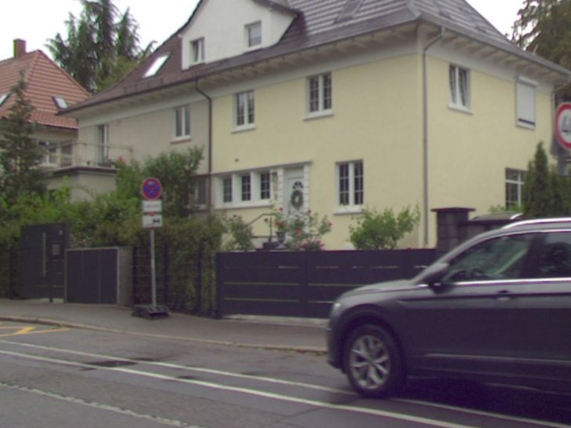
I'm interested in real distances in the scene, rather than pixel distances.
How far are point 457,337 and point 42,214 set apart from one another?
19.6 metres

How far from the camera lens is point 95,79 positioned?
65408 millimetres

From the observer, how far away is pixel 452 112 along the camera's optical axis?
23.1 metres

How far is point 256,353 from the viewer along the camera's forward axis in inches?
434

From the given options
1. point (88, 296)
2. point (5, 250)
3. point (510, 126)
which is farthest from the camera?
point (510, 126)

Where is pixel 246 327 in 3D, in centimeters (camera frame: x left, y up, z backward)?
(67, -195, -1390)

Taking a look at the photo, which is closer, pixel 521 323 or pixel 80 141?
pixel 521 323

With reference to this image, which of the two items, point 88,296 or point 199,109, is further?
point 199,109

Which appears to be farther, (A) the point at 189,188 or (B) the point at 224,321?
(A) the point at 189,188

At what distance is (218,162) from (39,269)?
10177 millimetres

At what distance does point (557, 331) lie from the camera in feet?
19.8

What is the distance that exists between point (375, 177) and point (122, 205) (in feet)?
28.5

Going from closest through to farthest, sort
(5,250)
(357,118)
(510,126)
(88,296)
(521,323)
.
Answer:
(521,323), (88,296), (5,250), (357,118), (510,126)

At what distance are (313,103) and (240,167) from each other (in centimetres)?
376

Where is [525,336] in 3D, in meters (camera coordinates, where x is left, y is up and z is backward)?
(-1.95, -0.97, -6.21)

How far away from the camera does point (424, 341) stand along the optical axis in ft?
22.7

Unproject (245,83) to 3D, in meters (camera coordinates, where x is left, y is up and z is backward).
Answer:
(1.32, 4.37, -27.35)

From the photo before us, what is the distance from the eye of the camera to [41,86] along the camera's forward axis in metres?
43.7

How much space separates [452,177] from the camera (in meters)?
23.0

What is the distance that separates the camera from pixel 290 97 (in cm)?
2571

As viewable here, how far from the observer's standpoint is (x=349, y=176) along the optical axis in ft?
78.0

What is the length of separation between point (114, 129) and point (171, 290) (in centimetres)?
1850

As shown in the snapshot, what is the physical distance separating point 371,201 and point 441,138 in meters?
2.75
